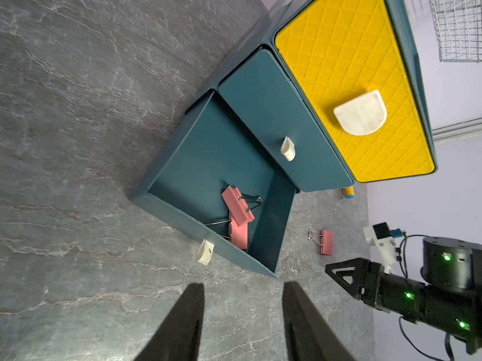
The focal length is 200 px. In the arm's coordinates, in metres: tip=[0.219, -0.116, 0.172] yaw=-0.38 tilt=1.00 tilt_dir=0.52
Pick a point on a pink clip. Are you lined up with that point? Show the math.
Pink clip: at (236, 205)
Going straight down, the gripper lands at: (240, 292)
Error right in the image ≈ 0.119 m
Error up in the image ≈ 0.061 m
Image right, in the arm's axes = (cos(yaw), sin(yaw)) = (cos(-0.38), sin(-0.38)) = (0.929, -0.371)
Image up, in the arm's axes = (-sin(yaw), cos(yaw)) = (0.371, 0.929)
Move = error right · image right + error up · image up = 0.119 · (0.929, -0.371) + 0.061 · (0.371, 0.929) = (0.133, 0.013) m
Target = tip + move = (0.219, -0.116) + (0.133, 0.013) = (0.352, -0.103) m
Distance to move = √(0.133² + 0.013²) = 0.134 m
Lined up (within 0.02 m)? 0.134 ≥ 0.02, so no
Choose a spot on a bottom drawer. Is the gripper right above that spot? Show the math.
Bottom drawer: at (214, 155)
Going straight down, the gripper lands at: (240, 292)
Error right in the image ≈ 0.092 m, ignoring height (the point only appears left of the landing spot because of the viewpoint)
Error up in the image ≈ 0.127 m
Image right, in the arm's axes = (cos(yaw), sin(yaw)) = (cos(-0.38), sin(-0.38)) = (0.929, -0.371)
Image up, in the arm's axes = (-sin(yaw), cos(yaw)) = (0.371, 0.929)
Move = error right · image right + error up · image up = 0.092 · (0.929, -0.371) + 0.127 · (0.371, 0.929) = (0.133, 0.084) m
Target = tip + move = (0.219, -0.116) + (0.133, 0.084) = (0.352, -0.032) m
Distance to move = √(0.133² + 0.084²) = 0.157 m
Lined up (within 0.02 m)? 0.157 ≥ 0.02, so no
